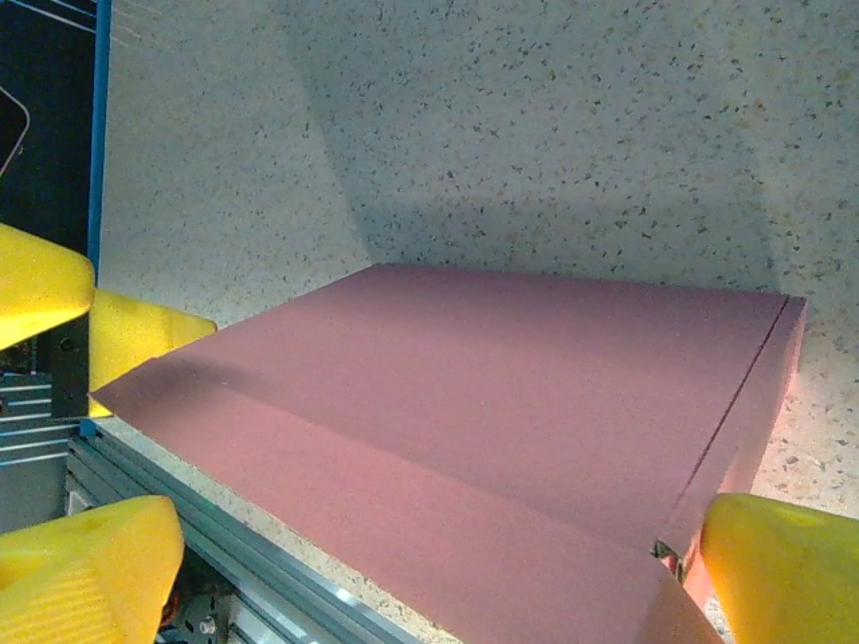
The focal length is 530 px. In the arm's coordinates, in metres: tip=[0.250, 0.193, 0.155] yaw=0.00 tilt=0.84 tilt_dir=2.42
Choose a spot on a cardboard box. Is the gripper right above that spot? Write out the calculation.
Cardboard box: at (487, 439)
Going straight down, the gripper lands at: (489, 503)
Offset right in the picture ~ -0.013 m
Offset up in the picture ~ 0.009 m
Picture right, in the arm's axes = (cos(yaw), sin(yaw)) = (cos(0.00), sin(0.00)) = (1.000, 0.000)
Picture up, in the arm's axes = (-sin(yaw), cos(yaw)) = (0.000, 1.000)
Move = offset right * picture right + offset up * picture up = -0.013 * (1.000, 0.000) + 0.009 * (0.000, 1.000) = (-0.013, 0.009) m
Goal = tip + move = (0.250, 0.193) + (-0.013, 0.009) = (0.237, 0.202) m
Length of the move = sqrt((-0.013)**2 + 0.009**2) = 0.016 m
Lined up (within 0.02 m)? 0.016 < 0.02, so yes
